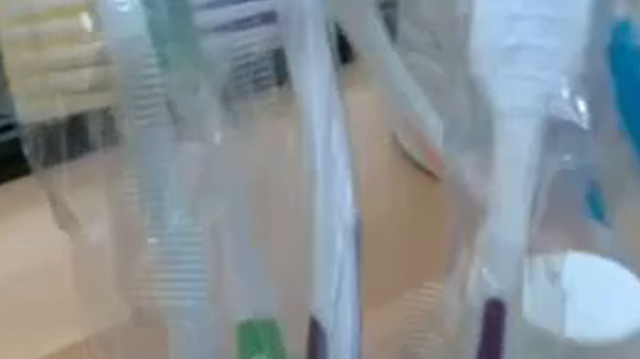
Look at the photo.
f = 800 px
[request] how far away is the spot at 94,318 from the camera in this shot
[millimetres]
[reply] 264 millimetres
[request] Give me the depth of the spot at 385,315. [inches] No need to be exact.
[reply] 11 inches
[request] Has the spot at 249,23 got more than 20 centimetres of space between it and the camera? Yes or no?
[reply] No
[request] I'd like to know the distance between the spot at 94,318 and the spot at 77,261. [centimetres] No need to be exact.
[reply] 2 centimetres
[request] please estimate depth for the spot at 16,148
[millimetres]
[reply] 340 millimetres
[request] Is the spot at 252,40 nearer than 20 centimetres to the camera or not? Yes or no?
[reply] Yes
